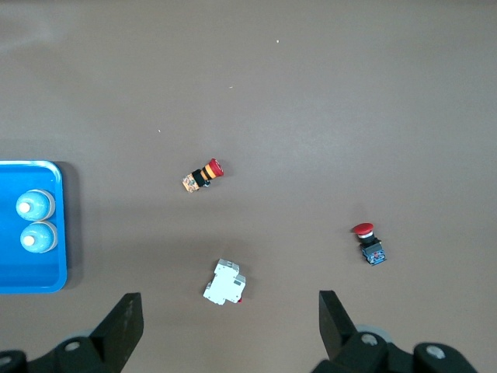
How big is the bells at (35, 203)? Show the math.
Physical size: about 6.1 cm
Edges: (35, 189), (35, 221)
Size in pixels = 221 - 189 = 32 px
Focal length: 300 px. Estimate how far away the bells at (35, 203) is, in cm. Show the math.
Depth = focal length * physical size / size in pixels = 300 * 6.1 / 32 = 57.2 cm
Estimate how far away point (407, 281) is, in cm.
61.6
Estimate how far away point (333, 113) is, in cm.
59.5
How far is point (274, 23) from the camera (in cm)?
58.5
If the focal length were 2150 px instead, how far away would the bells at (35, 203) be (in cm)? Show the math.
Depth = focal length * physical size / size in pixels = 2150 * 6.1 / 32 = 409.8 cm
